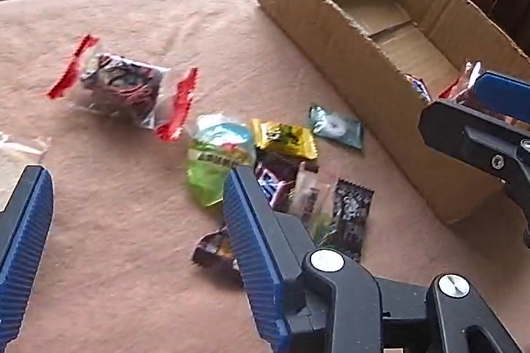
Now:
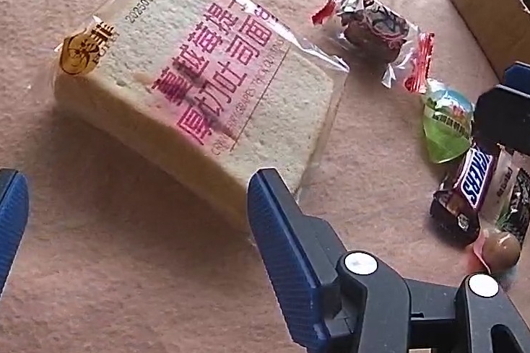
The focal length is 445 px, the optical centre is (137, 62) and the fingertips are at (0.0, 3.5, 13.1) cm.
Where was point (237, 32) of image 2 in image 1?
out of view
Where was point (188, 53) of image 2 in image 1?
out of view
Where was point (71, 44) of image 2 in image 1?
out of view
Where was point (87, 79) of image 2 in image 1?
out of view
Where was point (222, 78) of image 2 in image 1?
out of view
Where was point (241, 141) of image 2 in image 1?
out of view
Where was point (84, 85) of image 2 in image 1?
out of view
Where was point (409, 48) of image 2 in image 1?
[166, 92]
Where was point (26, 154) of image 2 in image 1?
out of view
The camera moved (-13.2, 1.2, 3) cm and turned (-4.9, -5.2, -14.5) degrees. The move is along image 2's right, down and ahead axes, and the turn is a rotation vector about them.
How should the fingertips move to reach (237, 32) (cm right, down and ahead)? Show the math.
Same point in image 1: out of view, so can't triangulate
Depth by eye ≈ 18.3 cm
Right of the camera = (x - centre x) · depth / focal length = (237 - 137) · 18.3 / 445 = 4.1 cm
Down from the camera = (y - centre y) · depth / focal length = (32 - 62) · 18.3 / 445 = -1.2 cm
From the fingertips = (right, down, depth) - fingertips = (4.1, -1.2, 18.3) - (0.0, 3.5, 13.1) = (4.1, -4.7, 5.2) cm
If I closed now, would that point be between the fingertips? no
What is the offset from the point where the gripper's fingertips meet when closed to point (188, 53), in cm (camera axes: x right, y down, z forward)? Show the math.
Same point in image 1: out of view, so can't triangulate
Depth by eye ≈ 17.4 cm
Right of the camera = (x - centre x) · depth / focal length = (188 - 137) · 17.4 / 445 = 2.0 cm
Down from the camera = (y - centre y) · depth / focal length = (53 - 62) · 17.4 / 445 = -0.4 cm
From the fingertips = (right, down, depth) - fingertips = (2.0, -0.4, 17.4) - (0.0, 3.5, 13.1) = (2.0, -3.9, 4.3) cm
If I closed now, would that point be between the fingertips? no
